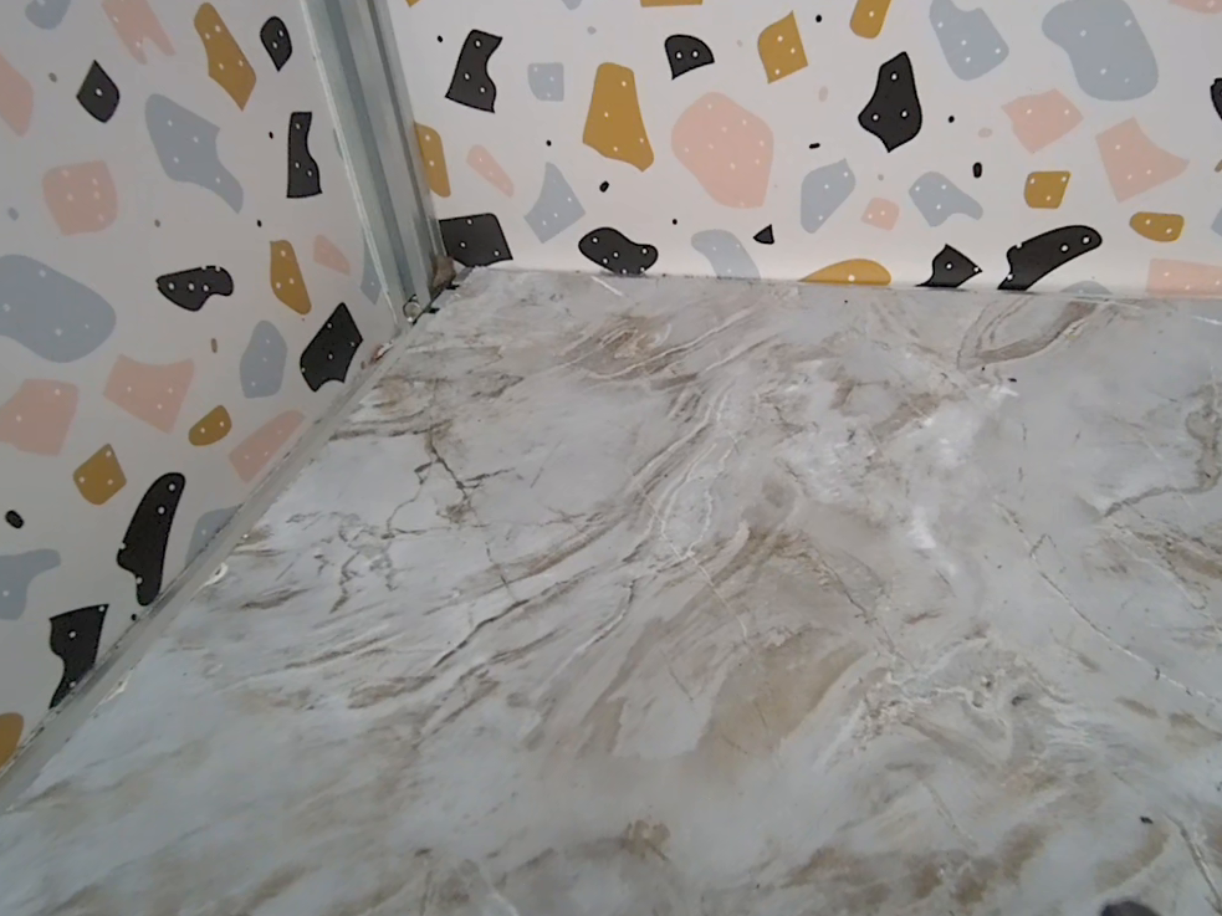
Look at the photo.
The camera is 21.0 centimeters above the work surface.
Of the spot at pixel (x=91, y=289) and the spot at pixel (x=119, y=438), the spot at pixel (x=119, y=438) is lower.
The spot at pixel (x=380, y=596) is 0.0 centimeters above the work surface.
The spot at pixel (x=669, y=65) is 8.8 centimeters above the work surface.
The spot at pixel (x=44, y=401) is 5.3 centimeters above the work surface.
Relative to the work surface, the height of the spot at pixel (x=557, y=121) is 6.2 centimeters.
